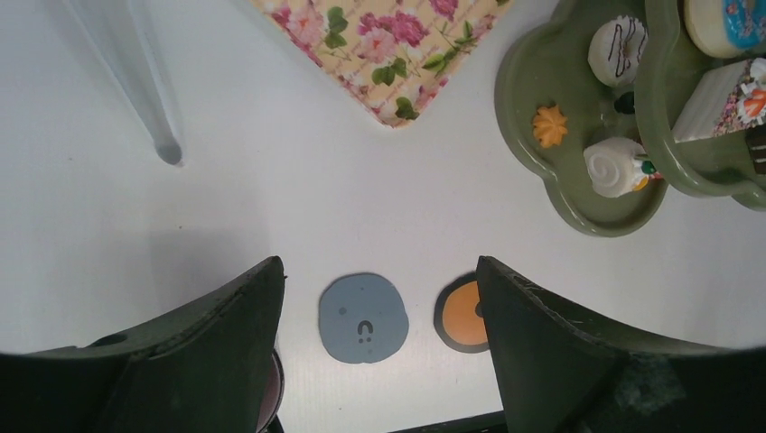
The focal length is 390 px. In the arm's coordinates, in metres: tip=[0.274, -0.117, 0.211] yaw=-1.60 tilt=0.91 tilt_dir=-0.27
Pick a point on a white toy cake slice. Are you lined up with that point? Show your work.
White toy cake slice: at (724, 110)
Going straight down, the gripper lands at: (314, 237)
Error right in the image: about 0.254 m
Error up in the image: about 0.087 m
Image right, in the arm's axes = (cos(yaw), sin(yaw)) = (cos(-1.60), sin(-1.60)) = (-0.029, -1.000)
Image up, in the arm's axes = (-sin(yaw), cos(yaw)) = (1.000, -0.029)
Move = error right * image right + error up * image up = 0.254 * (-0.029, -1.000) + 0.087 * (1.000, -0.029) = (0.080, -0.257) m
New position = tip + move = (0.274, -0.117) + (0.080, -0.257) = (0.354, -0.374) m
Distance to move = sqrt(0.080^2 + (-0.257)^2) = 0.269 m
Lined up (within 0.02 m)? 0.269 >= 0.02, so no
